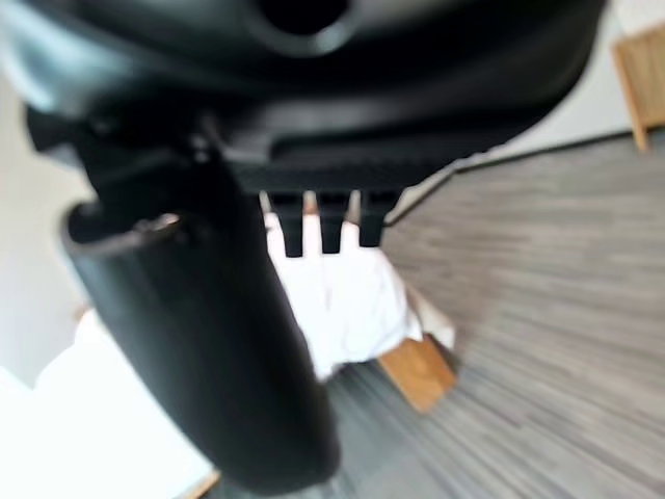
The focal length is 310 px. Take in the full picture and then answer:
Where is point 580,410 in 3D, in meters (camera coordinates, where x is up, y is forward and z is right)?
(-0.316, 0.657, 0.525)

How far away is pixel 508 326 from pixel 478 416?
0.993 feet

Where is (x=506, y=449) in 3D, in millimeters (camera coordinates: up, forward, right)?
(-414, 683, 382)

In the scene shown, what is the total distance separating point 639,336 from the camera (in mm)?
704

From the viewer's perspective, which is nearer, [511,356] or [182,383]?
[182,383]

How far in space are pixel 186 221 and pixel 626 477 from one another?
0.809 m

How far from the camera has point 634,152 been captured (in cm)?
127.7

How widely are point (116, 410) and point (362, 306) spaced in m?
0.541

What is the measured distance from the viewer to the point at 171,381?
6.8 centimetres

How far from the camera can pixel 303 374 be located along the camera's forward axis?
0.085 meters

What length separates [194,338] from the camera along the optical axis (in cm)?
6.6

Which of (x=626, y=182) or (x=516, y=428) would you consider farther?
(x=626, y=182)

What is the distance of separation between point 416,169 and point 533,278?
1.182 meters

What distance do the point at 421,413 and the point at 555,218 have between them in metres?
0.949

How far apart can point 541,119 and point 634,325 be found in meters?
0.967

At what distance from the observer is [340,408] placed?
3.572ft

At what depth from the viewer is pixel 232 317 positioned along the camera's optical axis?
68 mm

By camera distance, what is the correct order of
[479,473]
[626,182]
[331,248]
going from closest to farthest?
1. [331,248]
2. [479,473]
3. [626,182]

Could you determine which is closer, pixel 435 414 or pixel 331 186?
pixel 331 186

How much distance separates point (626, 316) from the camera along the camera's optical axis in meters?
0.760

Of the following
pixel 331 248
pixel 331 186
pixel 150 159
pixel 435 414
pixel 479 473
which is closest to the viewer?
pixel 150 159

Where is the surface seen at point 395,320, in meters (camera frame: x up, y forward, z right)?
(-0.140, 0.729, 0.147)

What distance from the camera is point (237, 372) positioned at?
7.1 centimetres
